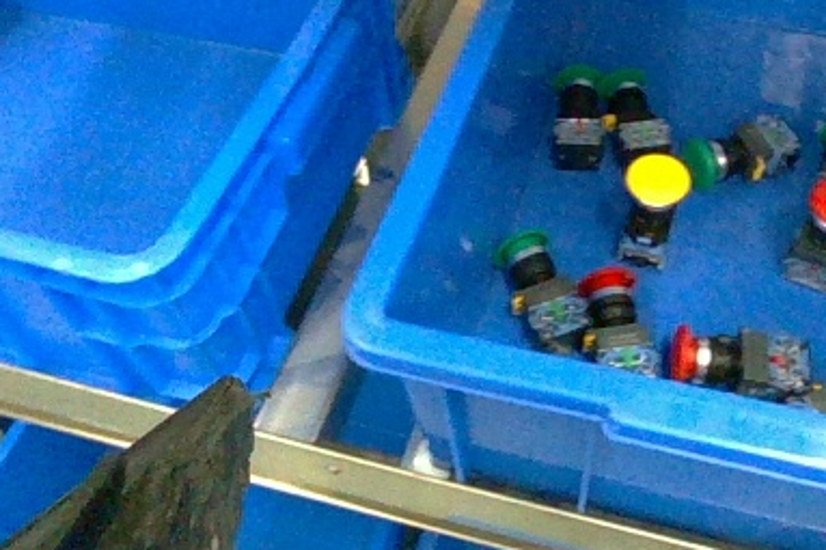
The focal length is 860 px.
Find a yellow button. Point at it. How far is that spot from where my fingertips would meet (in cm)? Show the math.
Where the fingertips would meet: pixel (591, 396), depth ≈ 10.2 cm
Yellow button: pixel (658, 180), depth ≈ 52.6 cm
Ahead = object depth - fingertip depth = 52.6 - 10.2 = 42.4 cm
Right of the fingertips ≈ 7.8 cm
Down from the fingertips ≈ -4.3 cm
Distance = √(ahead² + right² + down²) = √(42.4² + 7.8² + (-4.3)²) = 43.3 cm
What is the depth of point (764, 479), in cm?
36.5
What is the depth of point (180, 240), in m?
0.381
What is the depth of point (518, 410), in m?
0.381
